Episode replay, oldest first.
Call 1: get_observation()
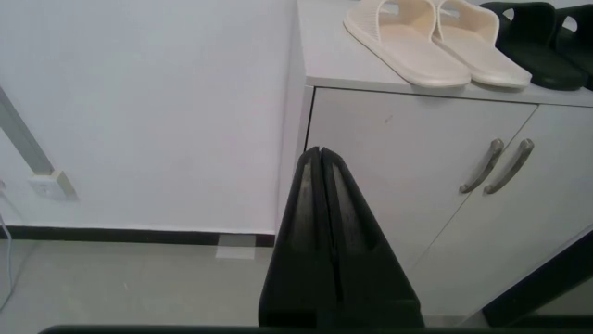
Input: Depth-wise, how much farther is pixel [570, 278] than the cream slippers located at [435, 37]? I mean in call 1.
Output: 33.2 cm
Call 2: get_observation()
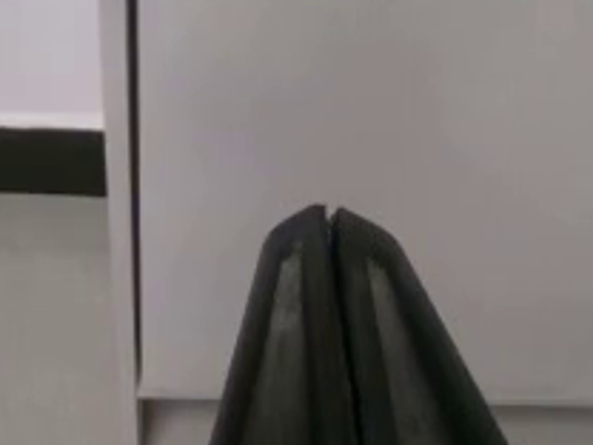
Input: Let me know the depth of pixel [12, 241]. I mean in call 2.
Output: 73.4 cm
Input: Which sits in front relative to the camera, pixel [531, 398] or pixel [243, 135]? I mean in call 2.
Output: pixel [243, 135]
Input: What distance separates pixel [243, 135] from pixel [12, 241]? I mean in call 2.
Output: 41.7 cm
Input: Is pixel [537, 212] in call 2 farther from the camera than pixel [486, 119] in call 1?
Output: yes
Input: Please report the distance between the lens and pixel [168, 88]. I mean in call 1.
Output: 62.2 cm
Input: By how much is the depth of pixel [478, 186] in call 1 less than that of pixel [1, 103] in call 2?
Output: 28.0 cm
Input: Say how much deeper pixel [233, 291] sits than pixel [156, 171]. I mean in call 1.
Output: 14.2 cm
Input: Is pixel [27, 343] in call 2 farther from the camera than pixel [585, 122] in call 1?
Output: yes
